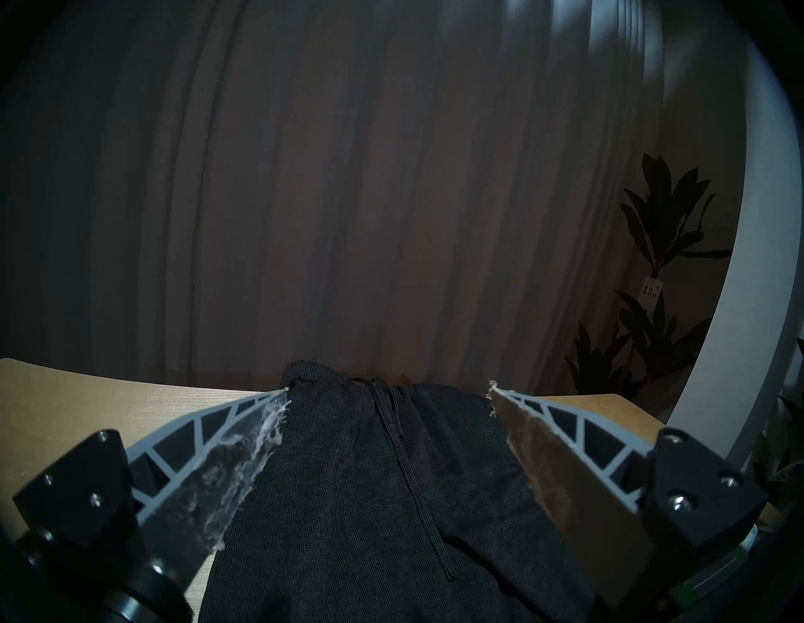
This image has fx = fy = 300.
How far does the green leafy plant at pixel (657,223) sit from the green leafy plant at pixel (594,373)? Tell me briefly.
Roughly 65.7 centimeters.
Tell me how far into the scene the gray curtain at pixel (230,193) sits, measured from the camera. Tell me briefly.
Roughly 86.8 centimeters from the viewpoint.
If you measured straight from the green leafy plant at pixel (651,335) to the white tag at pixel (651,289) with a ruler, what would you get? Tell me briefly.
About 18.7 centimeters.
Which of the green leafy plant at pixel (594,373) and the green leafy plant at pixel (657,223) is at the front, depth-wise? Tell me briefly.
The green leafy plant at pixel (657,223).
